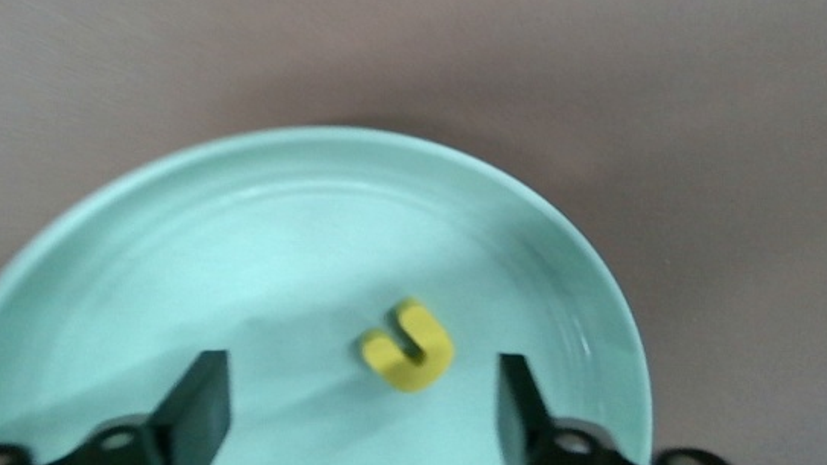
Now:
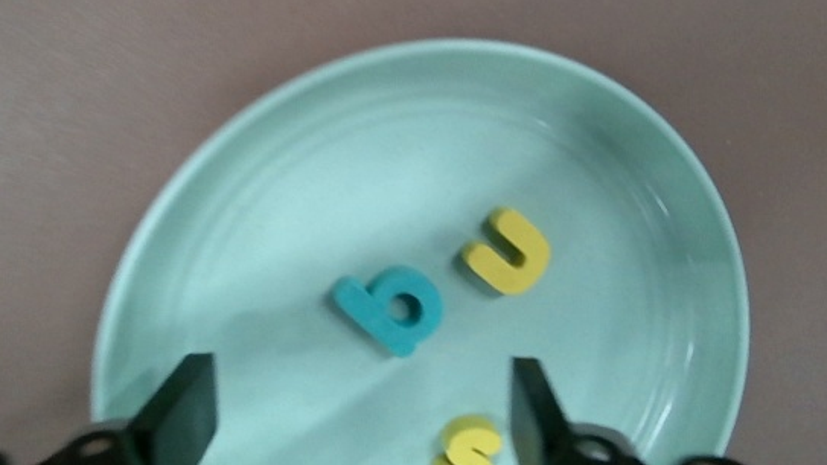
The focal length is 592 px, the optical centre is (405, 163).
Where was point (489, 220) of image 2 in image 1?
[396, 311]
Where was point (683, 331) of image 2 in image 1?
hidden
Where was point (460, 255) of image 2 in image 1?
[358, 342]
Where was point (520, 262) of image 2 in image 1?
[419, 361]
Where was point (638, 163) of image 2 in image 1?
[561, 282]
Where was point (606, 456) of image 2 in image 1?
on the gripper
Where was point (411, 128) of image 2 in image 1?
[328, 205]
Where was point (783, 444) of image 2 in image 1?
out of view
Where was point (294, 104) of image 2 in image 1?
[197, 169]
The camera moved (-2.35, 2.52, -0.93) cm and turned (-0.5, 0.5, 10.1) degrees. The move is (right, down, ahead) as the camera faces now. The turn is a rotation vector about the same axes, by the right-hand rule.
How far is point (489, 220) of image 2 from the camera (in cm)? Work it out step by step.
In image 1: (396, 311)
Lens distortion: small
Corrected for the turn = (396, 311) rotated by (0.5, -0.5, -10.1) degrees = (416, 305)
Parallax in y = 305 − 220 = 85 px
Pixels from centre = 305 − 163 = 142 px
Depth = (focal length × move down − pixels from centre × move ahead) / parallax = (592 × 2.52 − 142 × (-0.93)) / 85 = (1491.84 − (-132.06)) / 85 = 1623.9 / 85 = 19.1 cm
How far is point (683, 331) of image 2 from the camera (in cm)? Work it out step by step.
In image 1: hidden, so can't triangulate
Depth ≈ 20.1 cm
